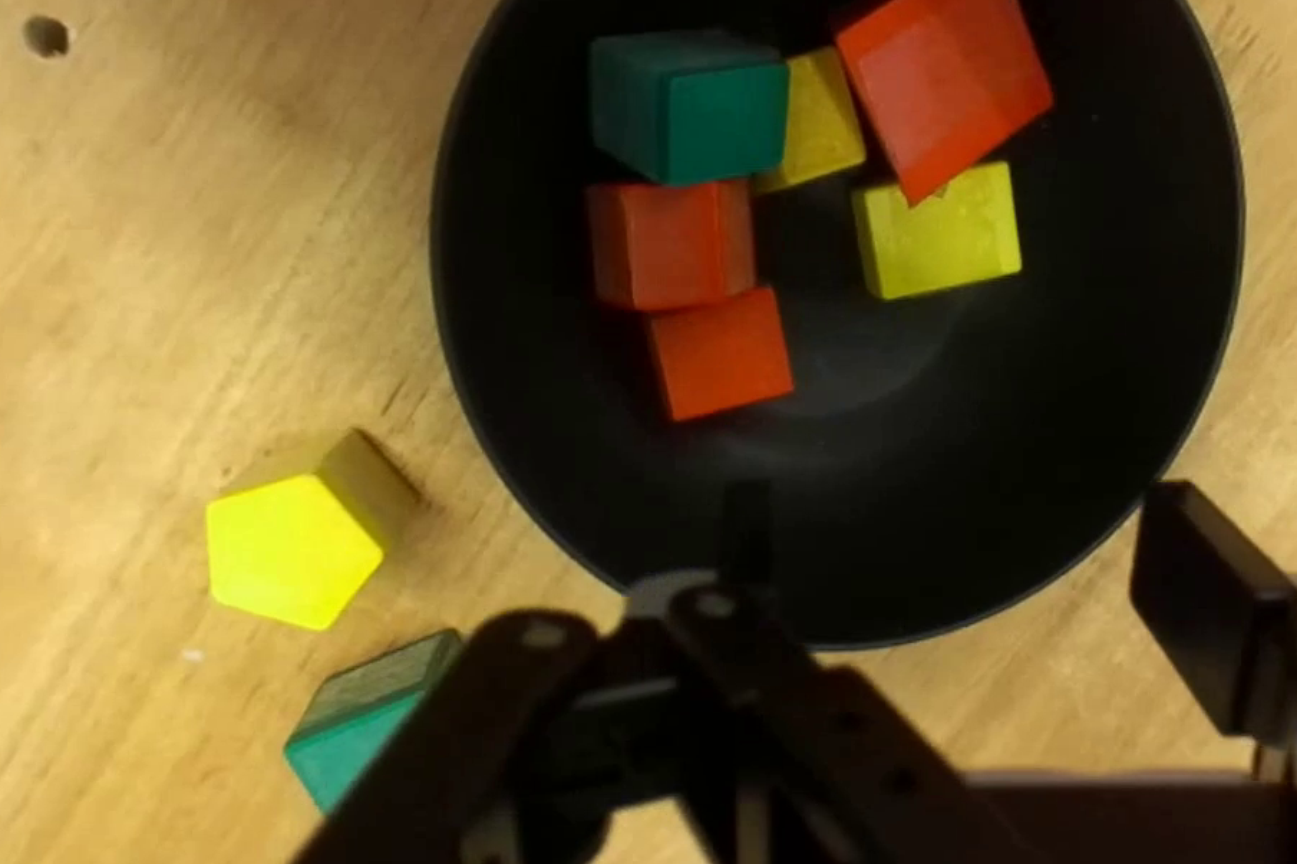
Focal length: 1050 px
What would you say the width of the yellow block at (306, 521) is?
52 mm
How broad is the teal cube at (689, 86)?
44 mm
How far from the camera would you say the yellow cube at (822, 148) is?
246 mm
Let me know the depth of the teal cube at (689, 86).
217 mm
